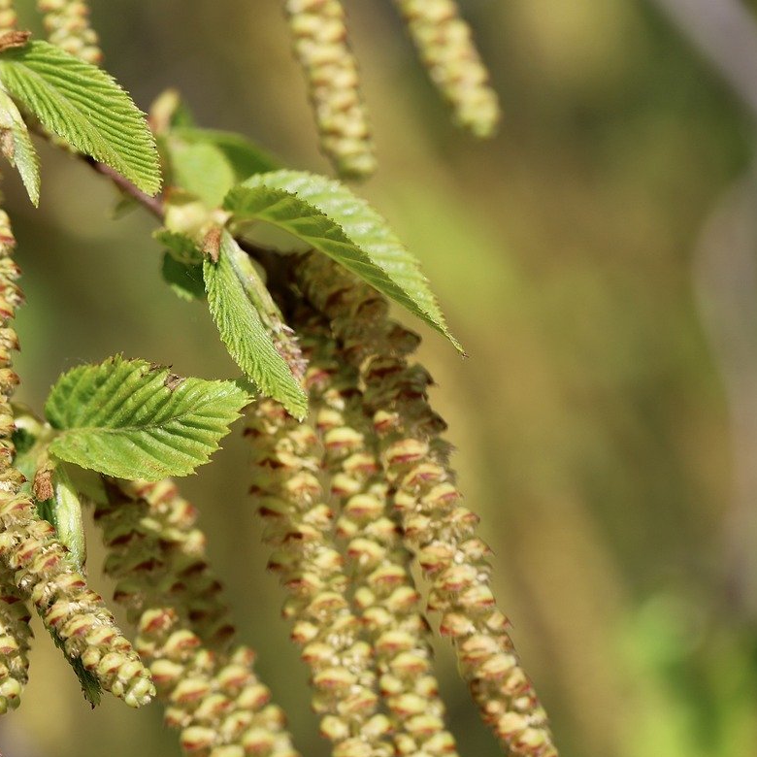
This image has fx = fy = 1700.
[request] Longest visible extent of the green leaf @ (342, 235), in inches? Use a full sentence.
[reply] Measured end to end, the green leaf @ (342, 235) is approximately 1.3 inches.
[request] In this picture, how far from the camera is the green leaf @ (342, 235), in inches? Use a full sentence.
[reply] The green leaf @ (342, 235) has a depth from the camera of 8.0 inches.
